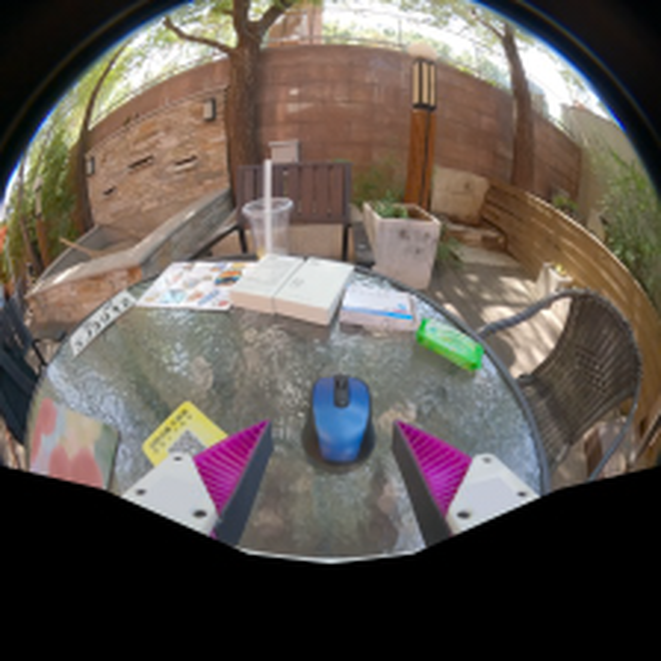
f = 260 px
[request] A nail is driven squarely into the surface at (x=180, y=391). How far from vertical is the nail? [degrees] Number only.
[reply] 0
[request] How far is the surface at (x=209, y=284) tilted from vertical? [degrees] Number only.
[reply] 90
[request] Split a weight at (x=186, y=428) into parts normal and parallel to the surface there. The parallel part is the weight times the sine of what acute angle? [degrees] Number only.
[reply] 1
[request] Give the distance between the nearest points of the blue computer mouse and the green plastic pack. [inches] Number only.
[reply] 4.2
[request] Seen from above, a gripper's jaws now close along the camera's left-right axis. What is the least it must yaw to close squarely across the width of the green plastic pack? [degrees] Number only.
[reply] 57
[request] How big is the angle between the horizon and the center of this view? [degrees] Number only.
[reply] 43
